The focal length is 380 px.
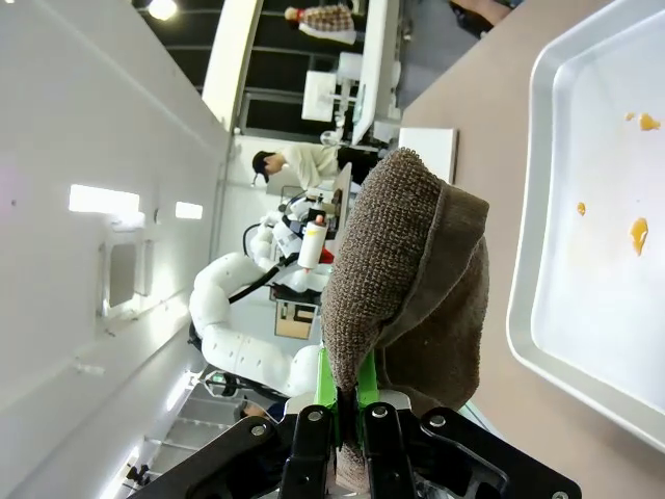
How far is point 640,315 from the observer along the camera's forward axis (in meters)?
0.23

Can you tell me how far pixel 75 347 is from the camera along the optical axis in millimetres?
2097

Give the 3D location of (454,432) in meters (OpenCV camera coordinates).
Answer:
(0.034, 0.049, 0.094)

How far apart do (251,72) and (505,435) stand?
5.87 metres

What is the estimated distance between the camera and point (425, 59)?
3.50 meters

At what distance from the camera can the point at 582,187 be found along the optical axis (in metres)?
0.32

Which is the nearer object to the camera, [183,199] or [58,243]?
[58,243]

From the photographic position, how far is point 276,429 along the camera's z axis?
0.334 feet

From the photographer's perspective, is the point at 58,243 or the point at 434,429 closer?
the point at 434,429

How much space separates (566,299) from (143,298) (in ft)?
11.77

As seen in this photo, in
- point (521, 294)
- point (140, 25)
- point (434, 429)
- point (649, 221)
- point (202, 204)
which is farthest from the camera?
point (202, 204)

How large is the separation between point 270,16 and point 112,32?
12.305 feet

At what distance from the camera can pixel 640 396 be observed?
0.21 m

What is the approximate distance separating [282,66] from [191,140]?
2.13 meters

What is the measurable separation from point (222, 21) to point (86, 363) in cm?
506.9

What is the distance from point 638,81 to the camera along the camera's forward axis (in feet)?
0.75

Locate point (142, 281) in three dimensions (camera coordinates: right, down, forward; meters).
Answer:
(-1.740, 0.221, 3.191)

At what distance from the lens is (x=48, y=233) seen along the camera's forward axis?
177.1 centimetres

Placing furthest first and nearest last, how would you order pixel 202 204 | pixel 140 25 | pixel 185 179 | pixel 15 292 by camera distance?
pixel 202 204 > pixel 185 179 > pixel 140 25 > pixel 15 292

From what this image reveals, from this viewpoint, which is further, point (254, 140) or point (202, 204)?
point (254, 140)

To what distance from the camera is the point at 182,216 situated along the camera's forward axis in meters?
4.08

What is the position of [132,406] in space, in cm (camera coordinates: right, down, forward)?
(-181.1, 135.6, 292.6)

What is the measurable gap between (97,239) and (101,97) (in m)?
1.01
